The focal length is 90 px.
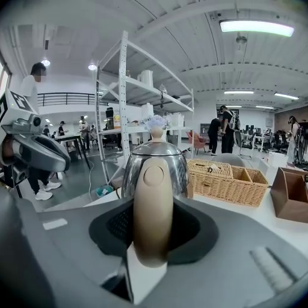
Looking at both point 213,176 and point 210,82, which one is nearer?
point 213,176

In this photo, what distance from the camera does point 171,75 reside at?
3.671 ft

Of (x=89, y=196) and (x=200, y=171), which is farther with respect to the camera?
(x=89, y=196)

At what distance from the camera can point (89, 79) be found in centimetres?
349.1

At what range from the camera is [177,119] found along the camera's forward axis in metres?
1.456

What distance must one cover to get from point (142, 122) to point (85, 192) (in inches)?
51.33

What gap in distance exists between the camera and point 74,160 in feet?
7.594

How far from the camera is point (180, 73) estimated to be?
7.625ft

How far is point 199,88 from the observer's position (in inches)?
134.36

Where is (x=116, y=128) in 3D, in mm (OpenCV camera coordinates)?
(-373, -251, 848)

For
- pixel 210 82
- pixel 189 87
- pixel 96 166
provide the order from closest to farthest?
pixel 96 166 < pixel 210 82 < pixel 189 87

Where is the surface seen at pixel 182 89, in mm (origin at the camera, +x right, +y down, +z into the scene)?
(619, -1381, 1642)

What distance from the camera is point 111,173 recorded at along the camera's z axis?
1.744 meters

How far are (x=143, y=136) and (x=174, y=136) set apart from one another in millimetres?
2757

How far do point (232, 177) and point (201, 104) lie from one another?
5.861 metres

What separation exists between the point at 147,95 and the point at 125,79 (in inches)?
17.94

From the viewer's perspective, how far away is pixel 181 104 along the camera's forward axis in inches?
55.44
